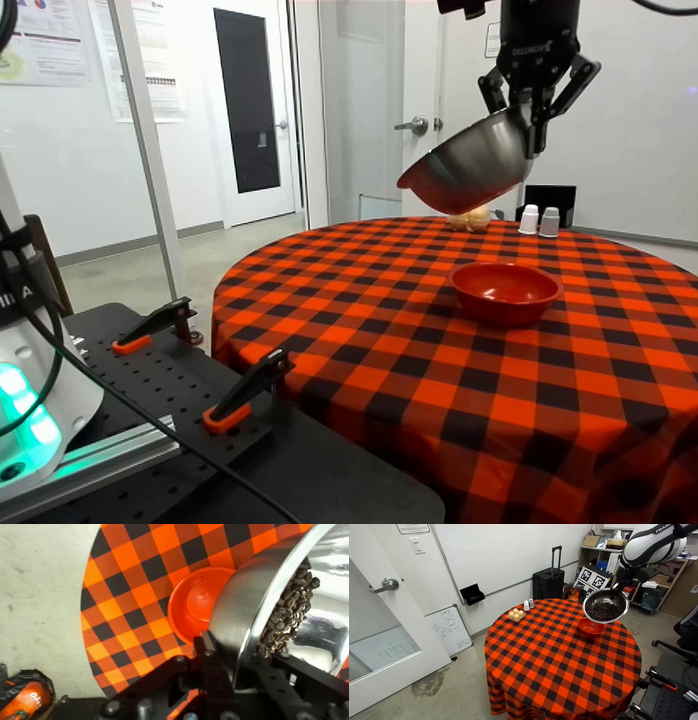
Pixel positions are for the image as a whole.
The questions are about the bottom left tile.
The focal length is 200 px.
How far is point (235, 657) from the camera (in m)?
0.12
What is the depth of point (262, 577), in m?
0.11
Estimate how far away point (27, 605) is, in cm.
132.7
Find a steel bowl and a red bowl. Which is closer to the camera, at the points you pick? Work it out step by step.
Steel bowl: pixel (246, 589), depth ≈ 12.1 cm
Red bowl: pixel (198, 603), depth ≈ 40.9 cm
Compare the depths: 12.1 < 40.9
Answer: steel bowl
